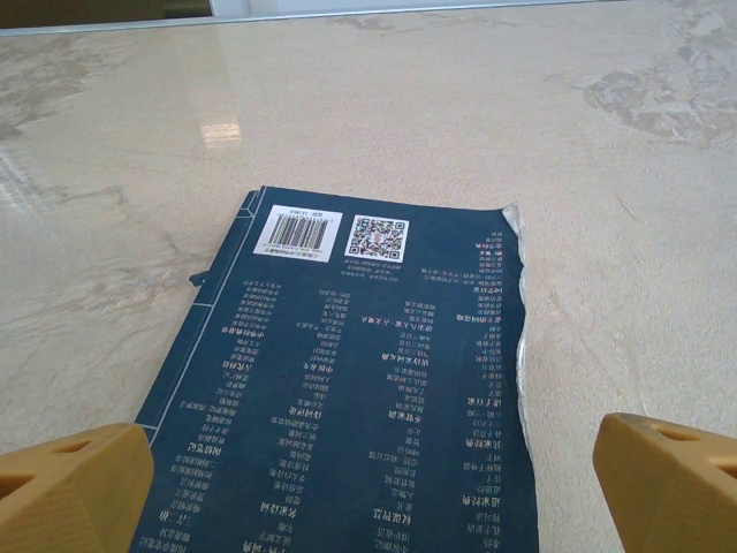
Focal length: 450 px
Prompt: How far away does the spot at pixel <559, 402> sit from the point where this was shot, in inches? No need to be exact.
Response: approx. 6 inches

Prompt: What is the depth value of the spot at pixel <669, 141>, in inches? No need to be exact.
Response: approx. 10 inches

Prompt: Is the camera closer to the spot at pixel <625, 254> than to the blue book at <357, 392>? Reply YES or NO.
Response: NO

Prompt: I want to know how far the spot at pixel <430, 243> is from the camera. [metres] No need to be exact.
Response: approx. 0.20 metres

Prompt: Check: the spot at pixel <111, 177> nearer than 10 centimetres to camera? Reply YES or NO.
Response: NO

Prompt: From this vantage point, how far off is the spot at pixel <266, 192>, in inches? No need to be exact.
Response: approx. 9 inches

